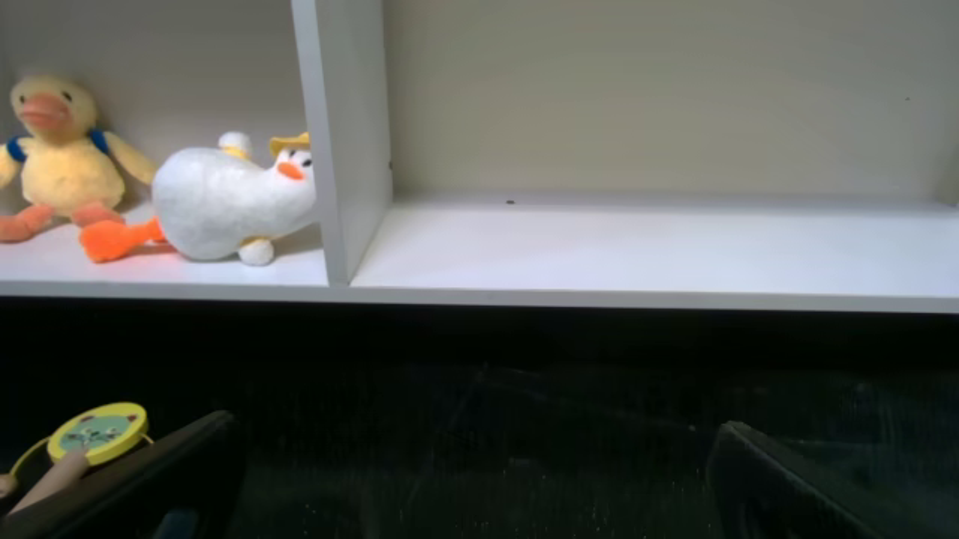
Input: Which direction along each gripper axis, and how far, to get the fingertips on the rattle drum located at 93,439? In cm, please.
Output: left 23.4 cm, down 15.3 cm and forward 13.3 cm
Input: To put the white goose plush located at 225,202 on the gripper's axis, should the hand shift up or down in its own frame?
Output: down
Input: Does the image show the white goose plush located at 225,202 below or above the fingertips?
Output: above
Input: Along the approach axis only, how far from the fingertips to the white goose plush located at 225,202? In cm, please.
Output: 22.5 cm
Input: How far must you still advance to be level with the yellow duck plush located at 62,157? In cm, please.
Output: 29.5 cm
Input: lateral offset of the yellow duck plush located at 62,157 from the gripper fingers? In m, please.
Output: left 0.326 m
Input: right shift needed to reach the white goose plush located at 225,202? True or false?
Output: false
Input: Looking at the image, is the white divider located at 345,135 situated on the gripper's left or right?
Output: left
